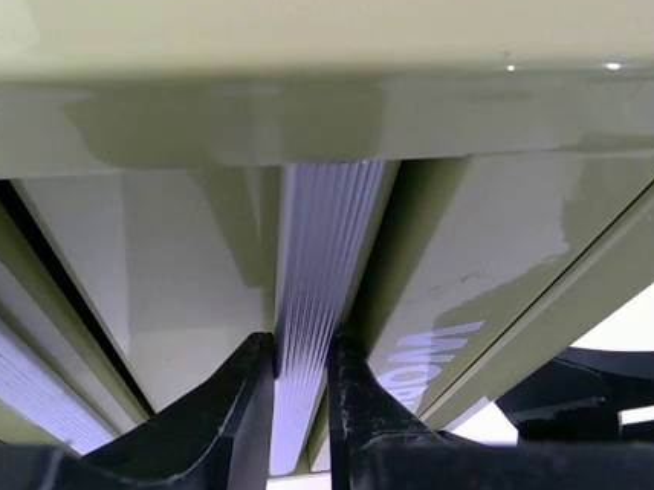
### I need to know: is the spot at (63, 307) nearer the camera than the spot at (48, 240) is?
no

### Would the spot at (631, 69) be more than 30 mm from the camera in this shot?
yes

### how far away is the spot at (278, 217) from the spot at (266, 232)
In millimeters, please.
about 7 mm

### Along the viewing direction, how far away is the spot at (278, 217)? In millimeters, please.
about 96 mm

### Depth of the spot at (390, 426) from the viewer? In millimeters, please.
about 91 mm

